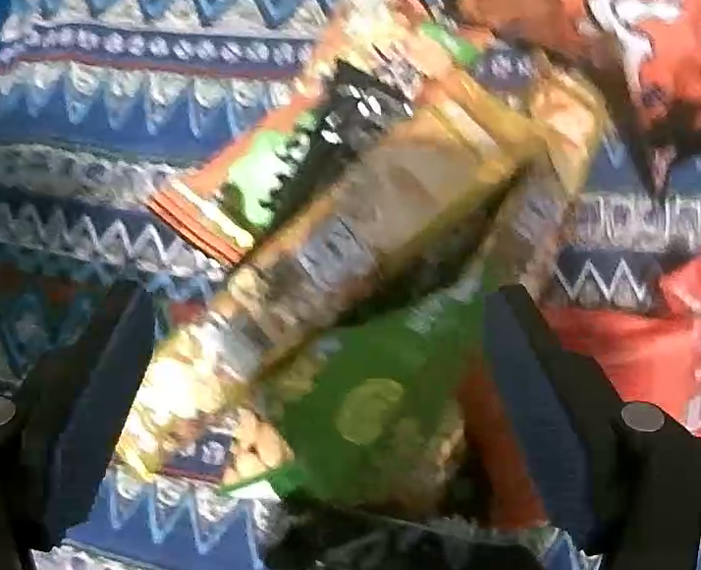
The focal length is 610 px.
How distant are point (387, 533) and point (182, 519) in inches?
4.86

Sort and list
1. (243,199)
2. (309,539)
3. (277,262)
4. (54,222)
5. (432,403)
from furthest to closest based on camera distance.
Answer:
(54,222)
(243,199)
(277,262)
(309,539)
(432,403)

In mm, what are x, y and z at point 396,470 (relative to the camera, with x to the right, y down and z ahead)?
(12, 50, 158)

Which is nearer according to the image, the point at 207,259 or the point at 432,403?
the point at 432,403

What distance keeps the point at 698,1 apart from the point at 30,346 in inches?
13.46

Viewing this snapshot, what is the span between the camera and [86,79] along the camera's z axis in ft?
0.967

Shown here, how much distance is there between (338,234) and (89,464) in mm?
137

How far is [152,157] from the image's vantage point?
11.56 inches

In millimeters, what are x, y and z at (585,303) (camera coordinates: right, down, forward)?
(108, 12, 268)

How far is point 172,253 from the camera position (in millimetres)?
289

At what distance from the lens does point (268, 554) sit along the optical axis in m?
0.179

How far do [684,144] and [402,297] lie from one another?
0.138 meters

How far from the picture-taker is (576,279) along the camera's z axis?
0.269m

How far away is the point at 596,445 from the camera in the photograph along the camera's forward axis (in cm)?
7.8

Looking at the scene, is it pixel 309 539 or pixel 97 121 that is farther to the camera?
pixel 97 121

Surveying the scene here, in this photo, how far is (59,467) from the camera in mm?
73

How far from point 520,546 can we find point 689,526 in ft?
0.409

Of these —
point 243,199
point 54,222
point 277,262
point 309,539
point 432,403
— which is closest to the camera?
point 432,403

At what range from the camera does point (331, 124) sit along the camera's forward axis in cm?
22.7

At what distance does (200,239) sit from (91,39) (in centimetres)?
14.1

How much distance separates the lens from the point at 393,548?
0.177 m

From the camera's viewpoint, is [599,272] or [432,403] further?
[599,272]

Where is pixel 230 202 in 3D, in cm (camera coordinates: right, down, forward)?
(-5.3, -3.5, 26.0)
